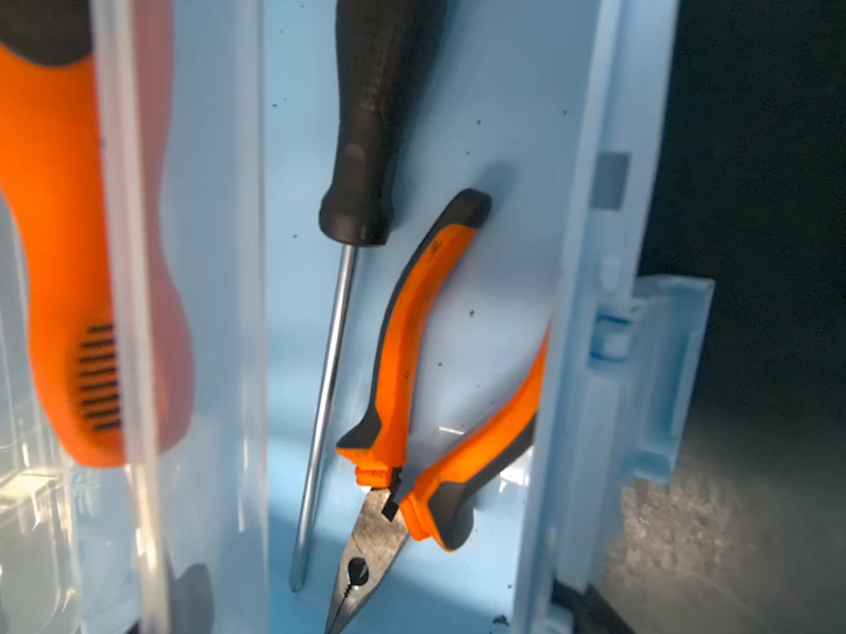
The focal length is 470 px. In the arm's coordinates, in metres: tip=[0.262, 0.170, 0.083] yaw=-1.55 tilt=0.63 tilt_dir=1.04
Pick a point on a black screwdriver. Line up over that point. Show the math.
Black screwdriver: at (366, 94)
Going straight down, the gripper lands at: (466, 474)
Error right in the image ≈ -0.030 m
Error up in the image ≈ 0.107 m
Image right, in the arm's axes = (cos(yaw), sin(yaw)) = (cos(-1.55), sin(-1.55)) = (0.021, -1.000)
Image up, in the arm's axes = (-sin(yaw), cos(yaw)) = (1.000, 0.021)
Move = error right × image right + error up × image up = -0.030 × (0.021, -1.000) + 0.107 × (1.000, 0.021) = (0.106, 0.032) m
New position = tip + move = (0.262, 0.170) + (0.106, 0.032) = (0.368, 0.202) m
Length of the move = √(0.106² + 0.032²) = 0.111 m
Lined up before moving (within 0.02 m)? 0.111 ≥ 0.02, so no
